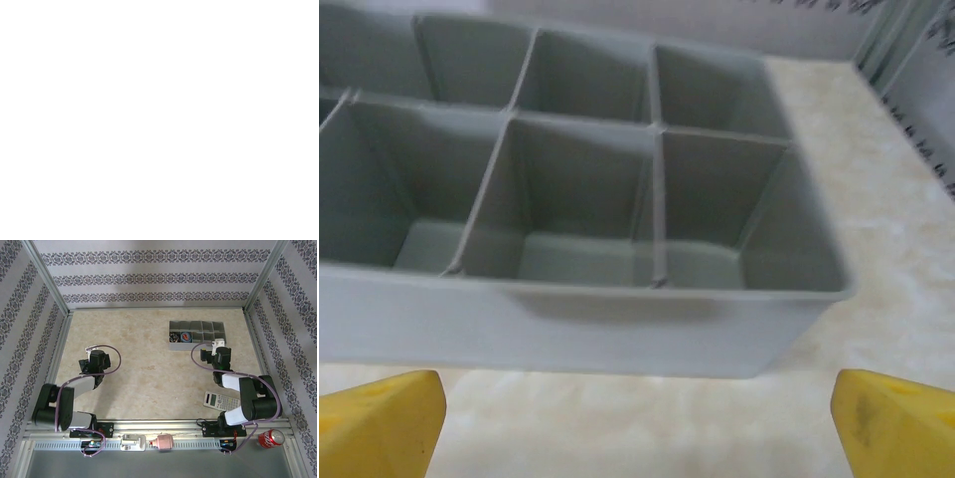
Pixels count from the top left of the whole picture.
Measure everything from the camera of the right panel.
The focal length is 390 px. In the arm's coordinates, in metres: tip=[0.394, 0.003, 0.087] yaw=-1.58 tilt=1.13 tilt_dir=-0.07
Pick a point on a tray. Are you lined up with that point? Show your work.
Tray: pixel (618, 319)
Spot straight below the gripper: (615, 458)
Error right in the image ≈ -0.004 m
Error up in the image ≈ 0.030 m
Image right, in the arm's axes = (cos(yaw), sin(yaw)) = (cos(-1.58), sin(-1.58)) = (-0.009, -1.000)
Image up, in the arm's axes = (-sin(yaw), cos(yaw)) = (1.000, -0.009)
Move = error right × image right + error up × image up = -0.004 × (-0.009, -1.000) + 0.030 × (1.000, -0.009) = (0.030, 0.004) m
Target = tip + move = (0.394, 0.003) + (0.030, 0.004) = (0.424, 0.007) m
Distance to move = √(0.030² + 0.004²) = 0.030 m
Lined up (within 0.02 m)? 0.030 ≥ 0.02, so no
